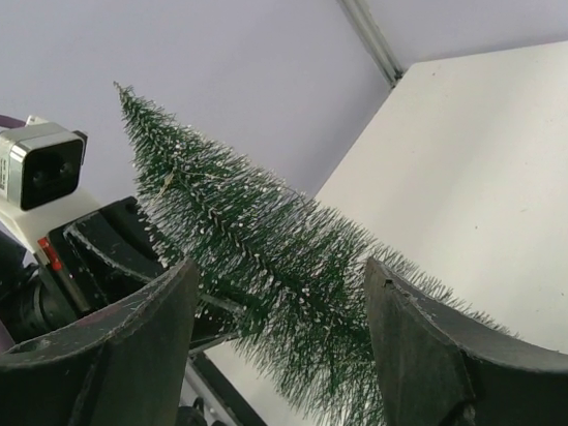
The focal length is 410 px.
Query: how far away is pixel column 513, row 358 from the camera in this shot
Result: 2.6 inches
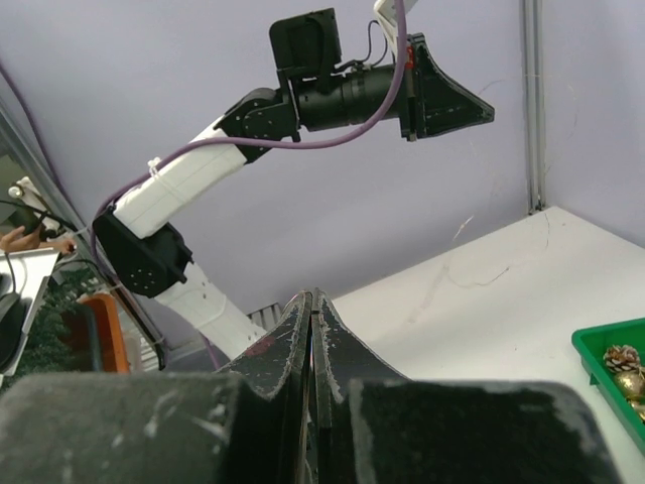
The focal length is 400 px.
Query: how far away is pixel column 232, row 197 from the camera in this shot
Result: 33.4 inches
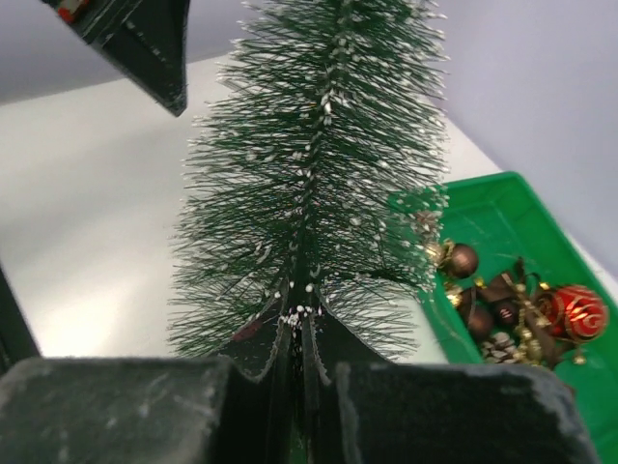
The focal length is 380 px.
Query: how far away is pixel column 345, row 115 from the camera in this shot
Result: 5.1 inches
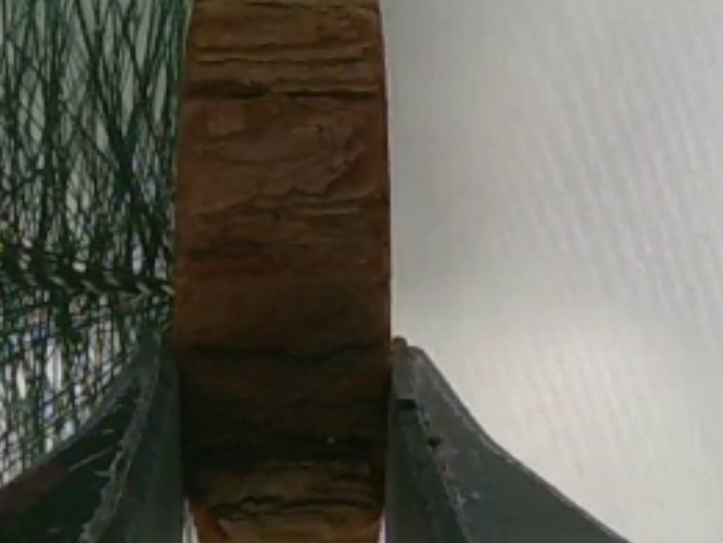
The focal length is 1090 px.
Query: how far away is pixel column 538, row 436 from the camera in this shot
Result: 9.5 inches
